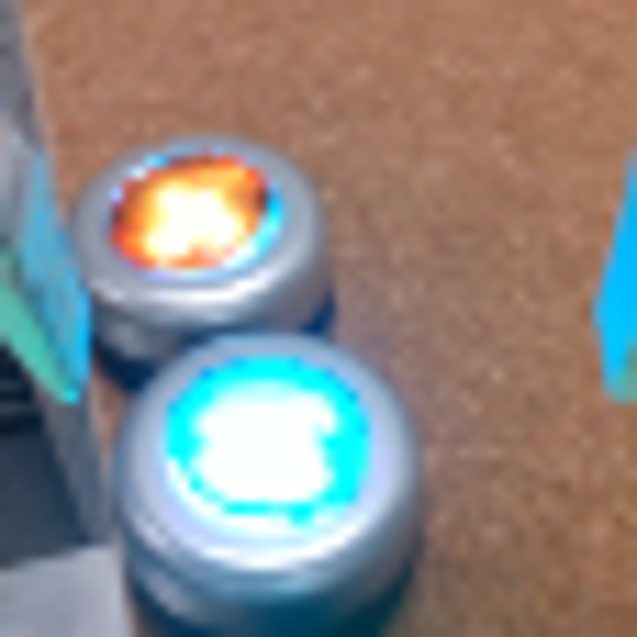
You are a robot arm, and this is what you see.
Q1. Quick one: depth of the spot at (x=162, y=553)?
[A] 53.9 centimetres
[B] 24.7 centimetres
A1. [B]

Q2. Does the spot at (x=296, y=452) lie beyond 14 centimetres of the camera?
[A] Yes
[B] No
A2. [A]

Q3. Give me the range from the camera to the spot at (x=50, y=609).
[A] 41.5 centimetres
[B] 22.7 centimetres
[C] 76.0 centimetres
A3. [C]

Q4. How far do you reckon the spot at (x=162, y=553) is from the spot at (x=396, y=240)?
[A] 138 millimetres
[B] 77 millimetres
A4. [A]

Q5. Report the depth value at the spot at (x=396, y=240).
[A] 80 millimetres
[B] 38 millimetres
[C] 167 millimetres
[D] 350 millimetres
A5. [D]

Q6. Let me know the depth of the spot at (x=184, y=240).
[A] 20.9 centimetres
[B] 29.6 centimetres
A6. [B]

